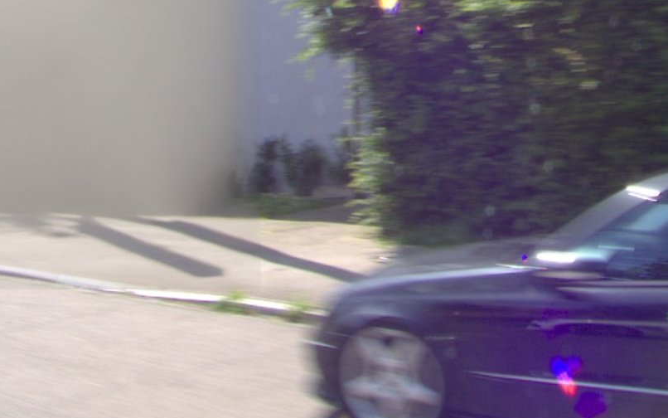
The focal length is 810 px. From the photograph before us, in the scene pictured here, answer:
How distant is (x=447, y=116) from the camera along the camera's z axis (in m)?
10.5

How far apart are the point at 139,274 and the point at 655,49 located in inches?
248

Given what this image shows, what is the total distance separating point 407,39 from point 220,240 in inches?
146

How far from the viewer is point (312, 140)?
17.0 metres

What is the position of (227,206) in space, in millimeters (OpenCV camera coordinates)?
(-1785, -72, 14641)

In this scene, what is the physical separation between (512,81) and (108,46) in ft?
45.2

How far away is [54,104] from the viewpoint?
907 inches

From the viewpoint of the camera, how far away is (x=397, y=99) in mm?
11020

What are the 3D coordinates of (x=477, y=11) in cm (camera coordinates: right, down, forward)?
(181, -239, 995)

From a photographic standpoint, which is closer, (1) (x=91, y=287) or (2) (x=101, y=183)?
(1) (x=91, y=287)

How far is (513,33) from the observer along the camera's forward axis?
34.4 feet

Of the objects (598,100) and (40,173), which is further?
(40,173)

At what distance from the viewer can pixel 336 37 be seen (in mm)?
10950

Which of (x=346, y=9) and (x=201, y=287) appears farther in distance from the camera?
(x=346, y=9)

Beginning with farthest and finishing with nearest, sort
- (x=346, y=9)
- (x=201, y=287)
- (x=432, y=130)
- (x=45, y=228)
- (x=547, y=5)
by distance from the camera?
(x=45, y=228) > (x=346, y=9) > (x=432, y=130) > (x=547, y=5) > (x=201, y=287)

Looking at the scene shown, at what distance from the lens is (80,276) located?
968cm

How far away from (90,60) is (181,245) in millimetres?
11548

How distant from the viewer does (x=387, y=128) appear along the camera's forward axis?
1125cm

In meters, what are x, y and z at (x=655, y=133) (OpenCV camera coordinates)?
(3.64, -0.81, 8.75)

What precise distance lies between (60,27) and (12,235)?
36.7ft

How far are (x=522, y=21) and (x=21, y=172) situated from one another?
1185 centimetres

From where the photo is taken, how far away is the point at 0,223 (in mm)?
14306

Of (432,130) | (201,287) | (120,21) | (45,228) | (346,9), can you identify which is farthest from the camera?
(120,21)
